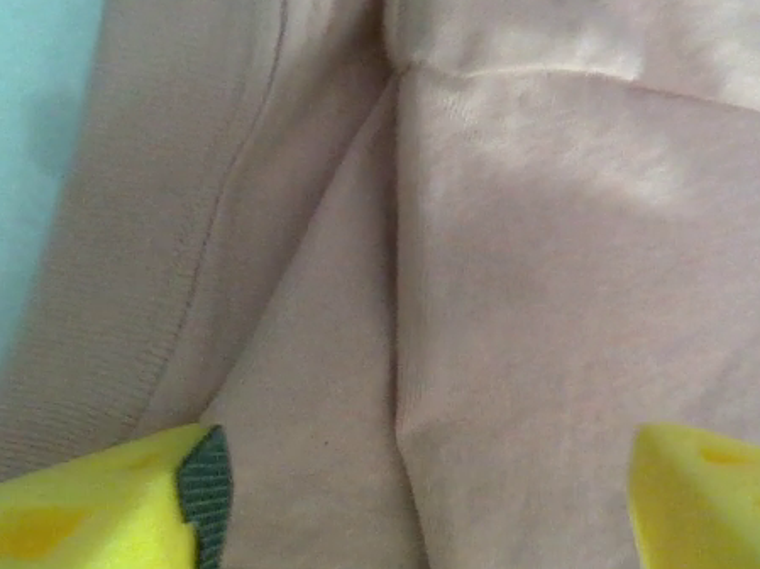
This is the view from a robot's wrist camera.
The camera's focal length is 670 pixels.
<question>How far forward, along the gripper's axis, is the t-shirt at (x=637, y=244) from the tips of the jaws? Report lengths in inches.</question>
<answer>roughly 1.9 in</answer>
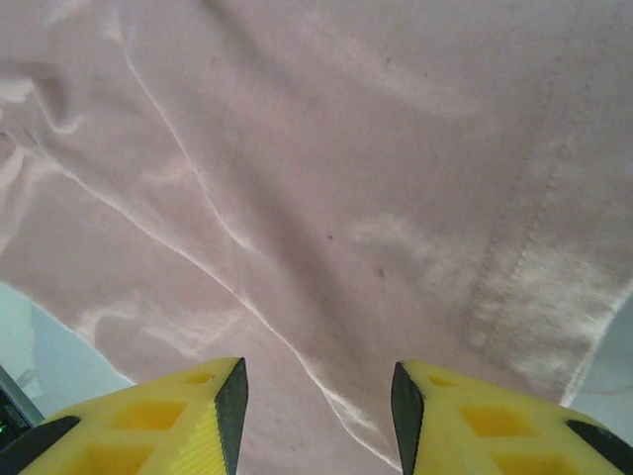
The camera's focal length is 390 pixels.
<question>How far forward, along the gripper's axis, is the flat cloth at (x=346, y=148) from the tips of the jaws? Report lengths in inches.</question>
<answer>roughly 2.2 in</answer>
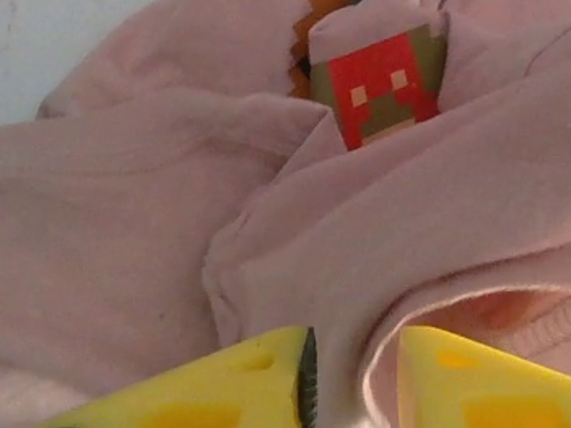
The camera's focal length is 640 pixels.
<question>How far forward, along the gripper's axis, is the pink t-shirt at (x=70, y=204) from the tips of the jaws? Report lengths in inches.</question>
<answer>roughly 4.4 in</answer>
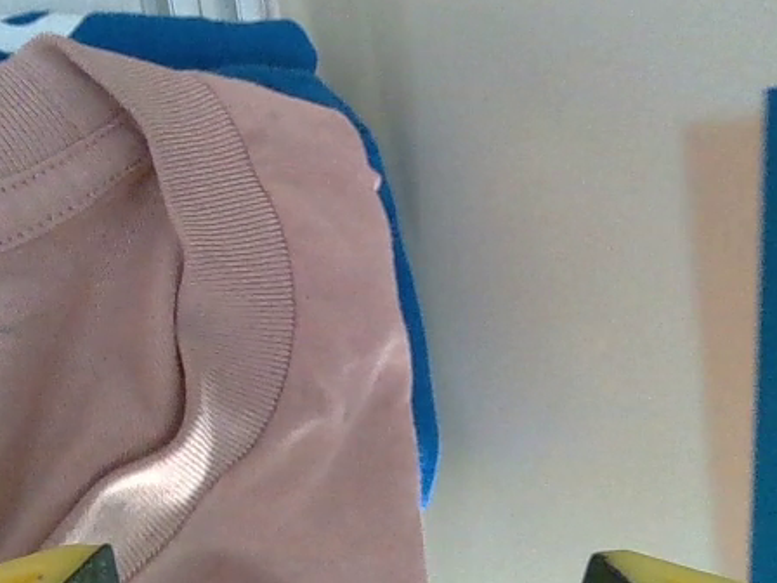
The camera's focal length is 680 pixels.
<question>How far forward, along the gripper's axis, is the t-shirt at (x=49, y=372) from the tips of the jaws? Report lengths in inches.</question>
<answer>roughly 1.9 in</answer>
